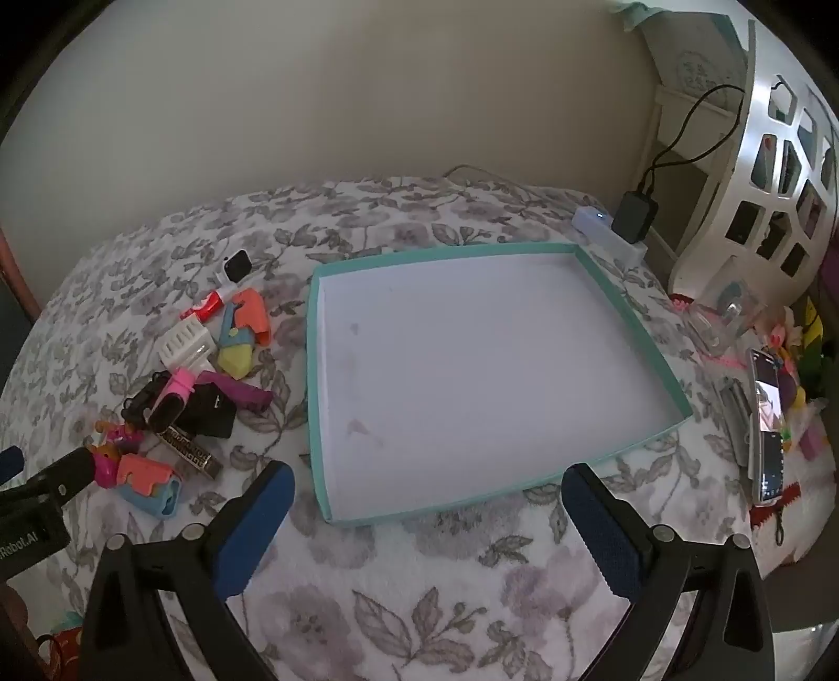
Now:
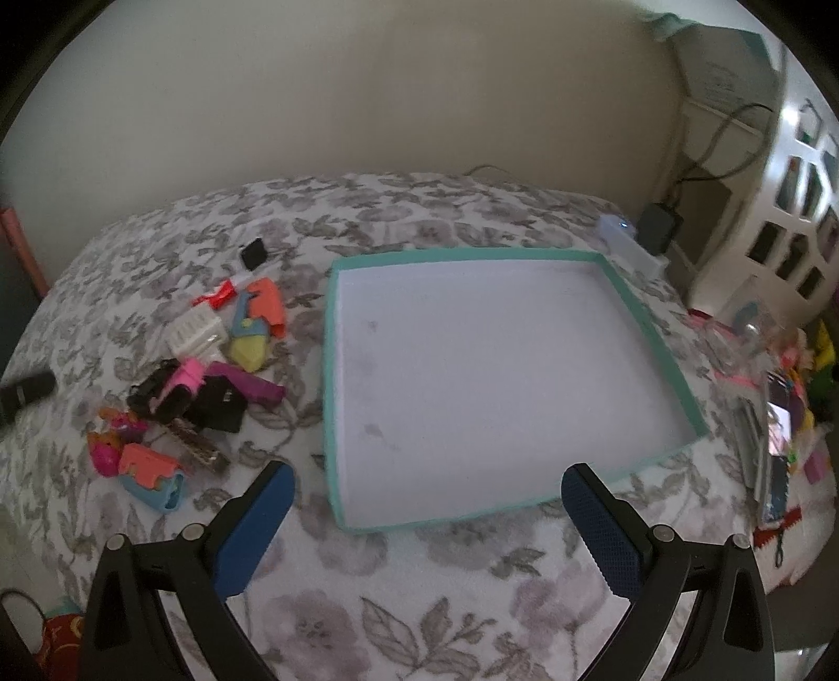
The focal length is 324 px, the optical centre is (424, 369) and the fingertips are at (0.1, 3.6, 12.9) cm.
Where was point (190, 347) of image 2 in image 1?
[180, 358]
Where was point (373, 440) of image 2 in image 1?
[357, 437]
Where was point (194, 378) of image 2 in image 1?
[185, 387]
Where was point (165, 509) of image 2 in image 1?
[162, 515]
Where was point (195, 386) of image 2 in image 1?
[186, 395]
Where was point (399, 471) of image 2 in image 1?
[383, 465]
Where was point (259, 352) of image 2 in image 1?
[246, 359]
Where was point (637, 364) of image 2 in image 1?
[619, 351]
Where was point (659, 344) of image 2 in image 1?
[640, 330]
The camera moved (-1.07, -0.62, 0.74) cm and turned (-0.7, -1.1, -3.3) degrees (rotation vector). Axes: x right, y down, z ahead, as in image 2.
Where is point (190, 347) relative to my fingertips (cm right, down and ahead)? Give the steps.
Same point in image 1: (180, 358)
Lens distortion: too large to triangulate
Estimated depth ≈ 21.2 cm
Right of the camera ≈ -19.1 cm
Down from the camera ≈ -1.8 cm
Offset = (right, down, depth) - fingertips = (-19.1, -1.8, 21.2) - (0.1, 3.6, 12.9) = (-19.2, -5.4, 8.3) cm
Is that point where the fingertips would close? no
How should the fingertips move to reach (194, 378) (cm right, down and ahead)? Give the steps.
Same point in image 1: (185, 387)
Lens distortion: too large to triangulate
Estimated depth ≈ 17.9 cm
Right of the camera ≈ -15.6 cm
Down from the camera ≈ 0.6 cm
Offset = (right, down, depth) - fingertips = (-15.6, 0.6, 17.9) - (0.1, 3.6, 12.9) = (-15.7, -3.0, 5.0) cm
Is that point where the fingertips would close? no
